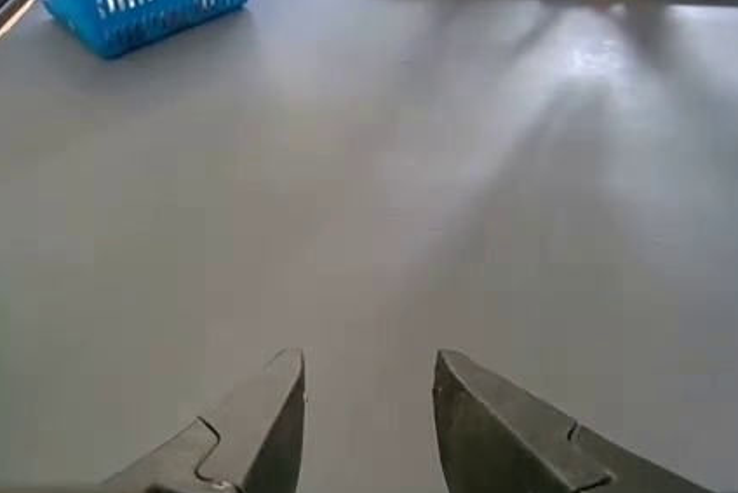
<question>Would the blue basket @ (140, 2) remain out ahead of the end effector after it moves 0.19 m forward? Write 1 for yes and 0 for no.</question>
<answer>1</answer>
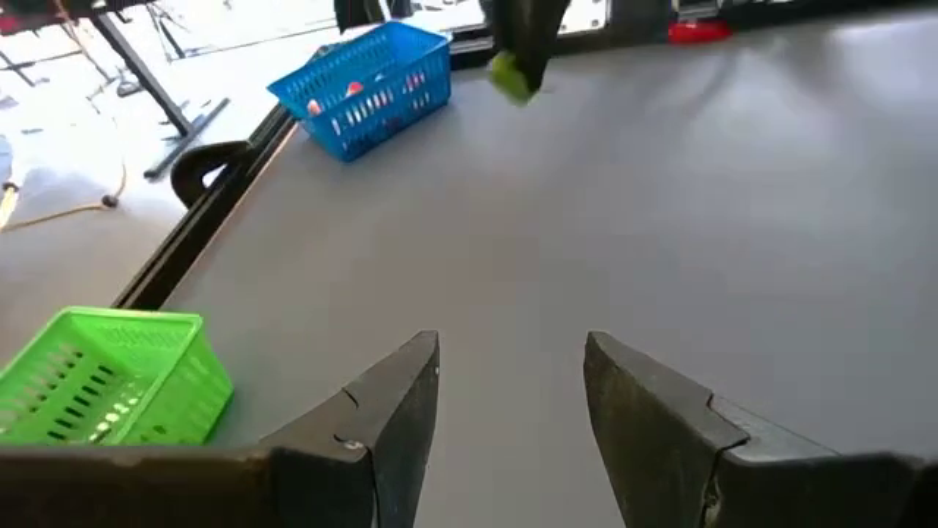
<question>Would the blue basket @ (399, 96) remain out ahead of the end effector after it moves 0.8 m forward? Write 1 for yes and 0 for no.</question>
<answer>0</answer>
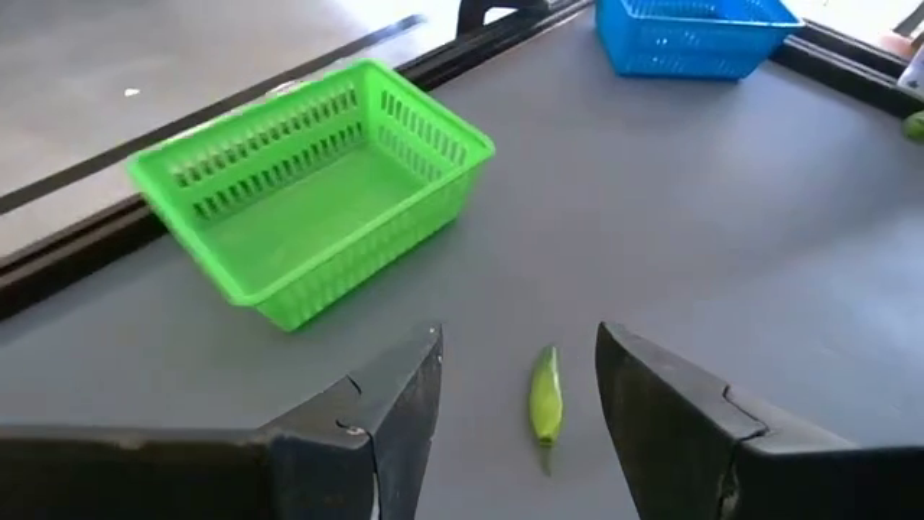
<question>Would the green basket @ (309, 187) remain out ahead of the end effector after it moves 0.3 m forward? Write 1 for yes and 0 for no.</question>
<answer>0</answer>
